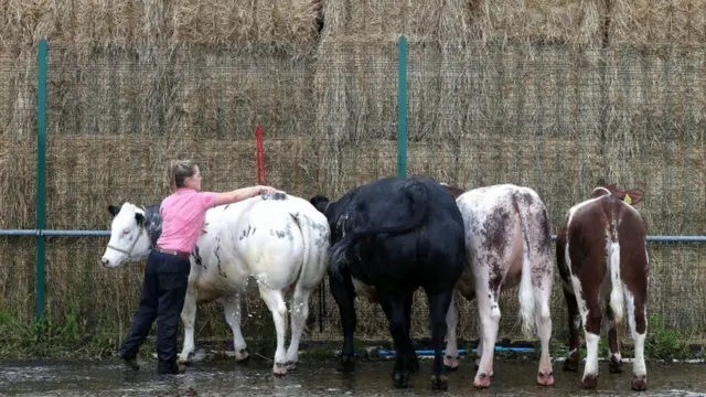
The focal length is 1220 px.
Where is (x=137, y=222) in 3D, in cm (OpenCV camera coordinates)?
(-208, 23, 1176)

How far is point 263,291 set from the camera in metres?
11.0

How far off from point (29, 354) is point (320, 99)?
3.96 m

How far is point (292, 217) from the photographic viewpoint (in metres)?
11.0

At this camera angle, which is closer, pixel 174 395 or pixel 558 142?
pixel 174 395

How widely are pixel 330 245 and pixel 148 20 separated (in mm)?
3474

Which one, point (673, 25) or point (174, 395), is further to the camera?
point (673, 25)

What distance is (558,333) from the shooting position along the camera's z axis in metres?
12.6

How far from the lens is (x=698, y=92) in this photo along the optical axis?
42.0ft

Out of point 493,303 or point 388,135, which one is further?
point 388,135

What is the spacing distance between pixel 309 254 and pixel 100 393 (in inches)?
87.4

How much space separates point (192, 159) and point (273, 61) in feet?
4.44

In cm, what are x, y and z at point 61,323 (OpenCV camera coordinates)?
(-303, 130, 1265)

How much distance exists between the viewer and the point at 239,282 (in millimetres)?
11406

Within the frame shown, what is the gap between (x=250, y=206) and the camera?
11.2m

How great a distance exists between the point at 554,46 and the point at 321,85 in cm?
252

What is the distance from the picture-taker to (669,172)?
12.8 metres

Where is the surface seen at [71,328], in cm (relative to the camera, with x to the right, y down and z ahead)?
(-287, 132, 1244)

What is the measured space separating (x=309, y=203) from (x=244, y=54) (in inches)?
90.5

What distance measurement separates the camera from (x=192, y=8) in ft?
42.7

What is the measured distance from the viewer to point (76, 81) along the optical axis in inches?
508
